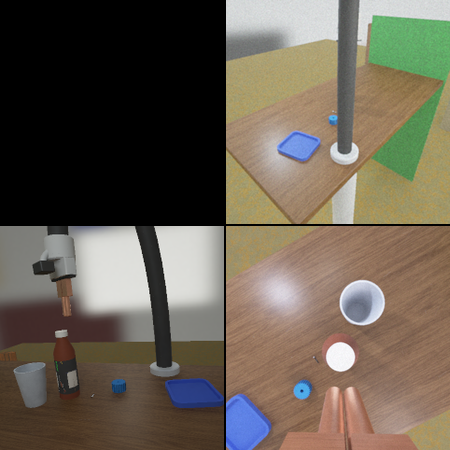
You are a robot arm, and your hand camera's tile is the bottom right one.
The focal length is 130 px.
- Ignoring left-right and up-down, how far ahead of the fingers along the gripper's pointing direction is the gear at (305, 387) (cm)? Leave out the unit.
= 18.2
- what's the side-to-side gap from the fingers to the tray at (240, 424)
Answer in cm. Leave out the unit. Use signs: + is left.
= 24.4
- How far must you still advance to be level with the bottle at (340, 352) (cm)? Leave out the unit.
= 3.5
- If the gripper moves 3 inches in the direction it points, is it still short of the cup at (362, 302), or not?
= yes
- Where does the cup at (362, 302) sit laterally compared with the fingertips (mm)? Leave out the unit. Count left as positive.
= -50
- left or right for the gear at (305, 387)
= left
